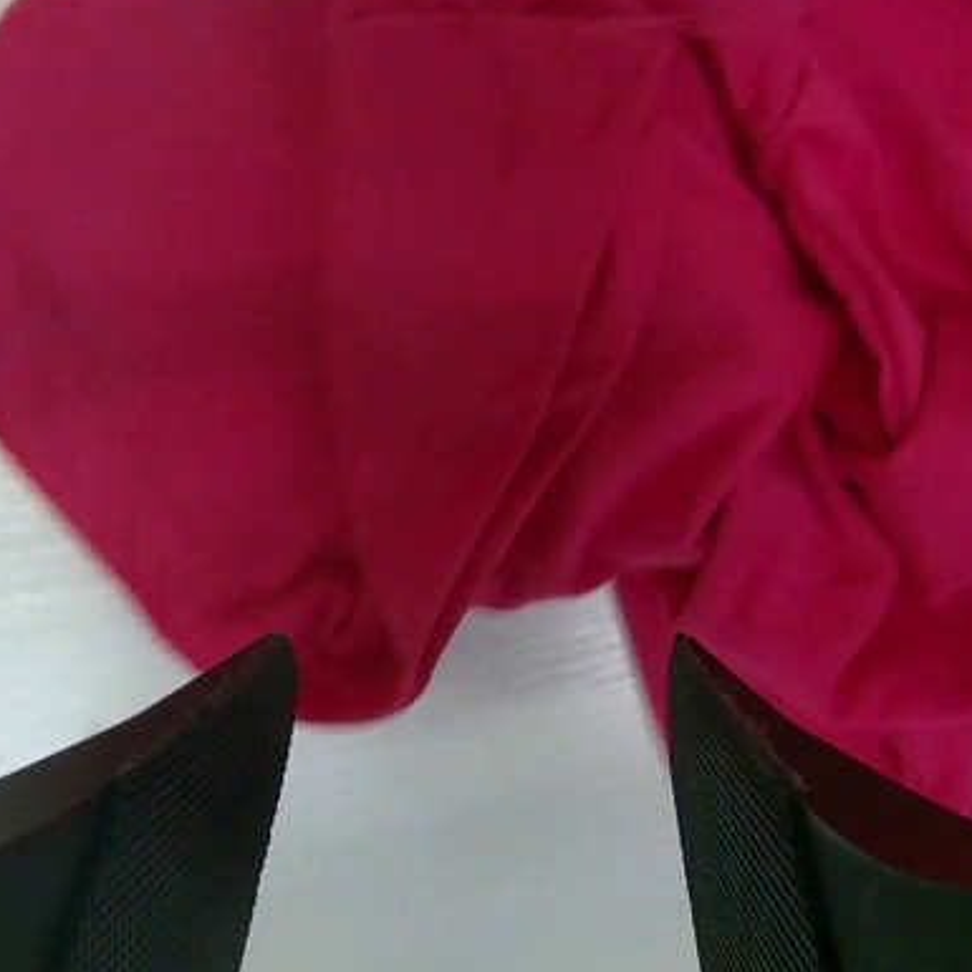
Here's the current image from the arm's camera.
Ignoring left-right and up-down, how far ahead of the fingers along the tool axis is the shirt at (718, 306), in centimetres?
6.9 centimetres.
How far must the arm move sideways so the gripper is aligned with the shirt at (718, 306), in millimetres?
Right by 43 millimetres.
